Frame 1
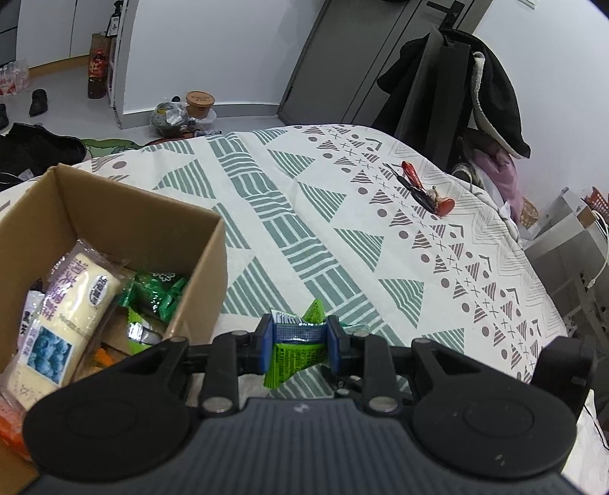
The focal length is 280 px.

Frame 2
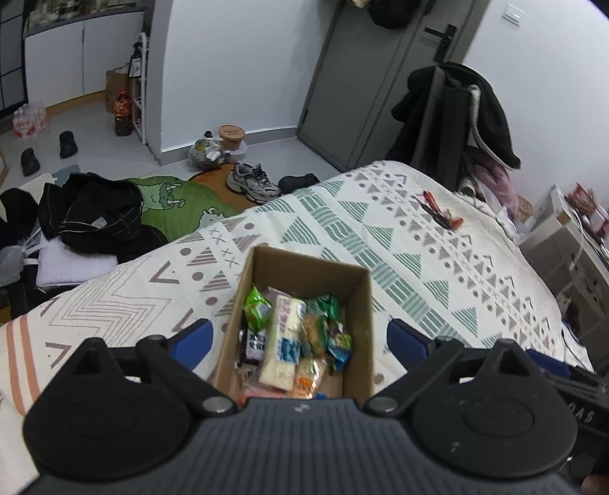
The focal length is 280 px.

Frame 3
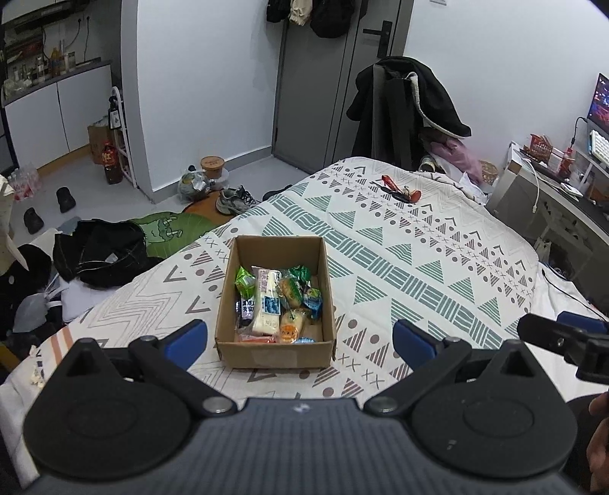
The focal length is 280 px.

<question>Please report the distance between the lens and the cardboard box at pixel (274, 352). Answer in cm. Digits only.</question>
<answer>34.9</answer>
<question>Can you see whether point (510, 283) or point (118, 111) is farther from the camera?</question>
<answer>point (118, 111)</answer>
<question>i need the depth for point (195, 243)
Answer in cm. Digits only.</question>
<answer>57.6</answer>
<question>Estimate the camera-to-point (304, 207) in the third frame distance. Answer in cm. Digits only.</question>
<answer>71.1</answer>
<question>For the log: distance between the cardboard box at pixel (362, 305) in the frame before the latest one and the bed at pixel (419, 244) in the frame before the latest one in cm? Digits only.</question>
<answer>31.1</answer>
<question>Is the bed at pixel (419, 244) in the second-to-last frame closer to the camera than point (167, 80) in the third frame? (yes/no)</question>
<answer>yes</answer>
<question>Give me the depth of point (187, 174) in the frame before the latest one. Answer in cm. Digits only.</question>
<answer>125.3</answer>
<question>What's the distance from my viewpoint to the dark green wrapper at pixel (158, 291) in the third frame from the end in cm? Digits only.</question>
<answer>17.9</answer>
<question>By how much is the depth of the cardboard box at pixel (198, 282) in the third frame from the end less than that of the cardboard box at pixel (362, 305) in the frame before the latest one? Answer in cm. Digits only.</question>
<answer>21.9</answer>
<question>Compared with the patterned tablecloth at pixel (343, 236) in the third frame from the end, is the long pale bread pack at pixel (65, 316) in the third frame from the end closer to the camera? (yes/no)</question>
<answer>yes</answer>
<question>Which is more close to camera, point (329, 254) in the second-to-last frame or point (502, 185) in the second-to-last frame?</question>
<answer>point (329, 254) in the second-to-last frame</answer>
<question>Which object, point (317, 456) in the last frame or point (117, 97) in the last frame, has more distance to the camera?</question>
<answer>point (117, 97) in the last frame</answer>
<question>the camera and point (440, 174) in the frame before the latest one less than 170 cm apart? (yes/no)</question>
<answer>yes</answer>
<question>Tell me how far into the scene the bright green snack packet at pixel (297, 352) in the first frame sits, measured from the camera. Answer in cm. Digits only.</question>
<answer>13.5</answer>
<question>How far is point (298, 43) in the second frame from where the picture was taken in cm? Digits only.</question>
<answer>123.3</answer>
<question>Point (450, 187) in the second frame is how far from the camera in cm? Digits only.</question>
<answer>77.3</answer>
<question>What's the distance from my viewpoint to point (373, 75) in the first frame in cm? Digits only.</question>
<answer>107.8</answer>
